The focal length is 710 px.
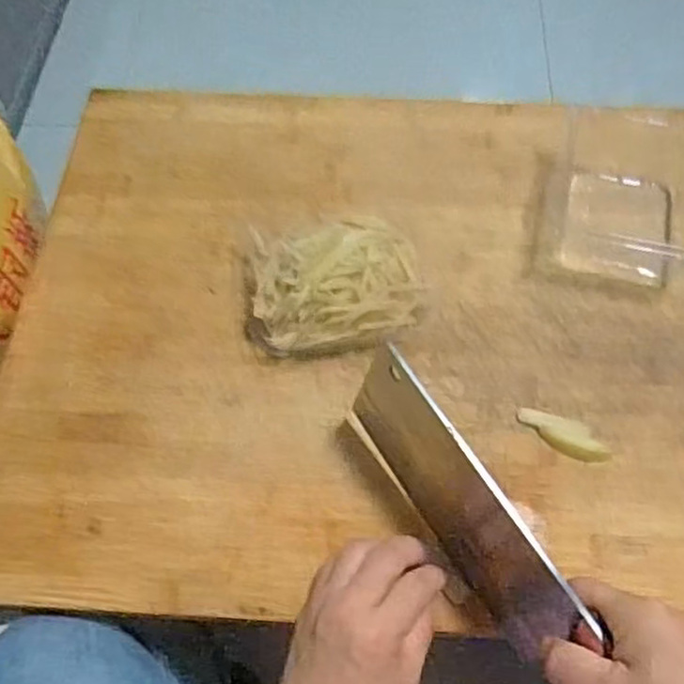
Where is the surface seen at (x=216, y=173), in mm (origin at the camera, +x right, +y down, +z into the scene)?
(-107, -144, 608)

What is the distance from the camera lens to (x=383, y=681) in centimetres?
38.7

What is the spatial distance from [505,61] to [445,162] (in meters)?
0.960

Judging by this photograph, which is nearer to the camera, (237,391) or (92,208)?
(237,391)

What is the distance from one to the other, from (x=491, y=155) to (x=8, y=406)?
0.434 metres

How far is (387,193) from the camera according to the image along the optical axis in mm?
603

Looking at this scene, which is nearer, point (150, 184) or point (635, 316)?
point (635, 316)

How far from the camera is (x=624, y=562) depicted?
456 millimetres

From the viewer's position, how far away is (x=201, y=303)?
1.798 ft

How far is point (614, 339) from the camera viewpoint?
53.1cm

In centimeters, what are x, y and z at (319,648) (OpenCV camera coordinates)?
(-1.2, 17.2, 39.9)

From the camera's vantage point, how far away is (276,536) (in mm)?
464

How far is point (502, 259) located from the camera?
0.565m

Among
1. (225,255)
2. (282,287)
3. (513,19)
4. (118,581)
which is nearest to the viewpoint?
(118,581)

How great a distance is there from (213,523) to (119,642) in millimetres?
95

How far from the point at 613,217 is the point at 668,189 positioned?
0.179 feet

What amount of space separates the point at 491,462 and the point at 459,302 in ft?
0.422

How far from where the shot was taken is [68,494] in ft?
1.559

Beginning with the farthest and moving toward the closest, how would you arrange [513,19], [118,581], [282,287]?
[513,19] > [282,287] > [118,581]

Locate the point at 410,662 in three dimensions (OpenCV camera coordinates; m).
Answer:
(0.039, 0.182, 0.404)

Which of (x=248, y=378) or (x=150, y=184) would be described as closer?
(x=248, y=378)

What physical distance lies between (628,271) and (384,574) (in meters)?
0.310

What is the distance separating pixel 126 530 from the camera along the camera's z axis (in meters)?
0.467
